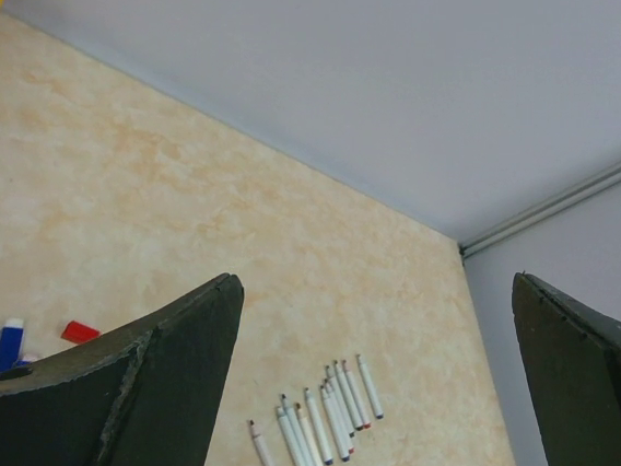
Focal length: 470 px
Which is nearer to the camera, would you say: the surface at <405, 452> or the surface at <6, 73>? Answer in JSON.
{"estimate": "surface at <6, 73>"}

In this picture, how far from the camera is the surface at <28, 19>? Report lengths in centimetres. Roughly is fine. Answer in JSON.
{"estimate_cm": 53}

Guess how far the surface at <444, 18> is from the lens. Report lengths in centimetres. Roughly is fine. Answer in JSON.
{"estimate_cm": 55}

In this picture, how far from the camera is the surface at <470, 1>? Report lengths in centimetres. Roughly is fine. Answer in JSON.
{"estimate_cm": 53}

How far is the surface at <334, 350> from me, looking through this camera? Report lengths in centimetres. Roughly is fine. Answer in JSON.
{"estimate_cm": 60}

What distance separates the surface at <389, 4> from the camera? Report lengths in centimetres. Roughly is fine. Answer in JSON.
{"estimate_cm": 53}

Next, the distance between the surface at <389, 4> and the surface at <6, 73>. Report lengths in centimetres. Roughly is fine. Answer in JSON.
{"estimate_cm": 40}

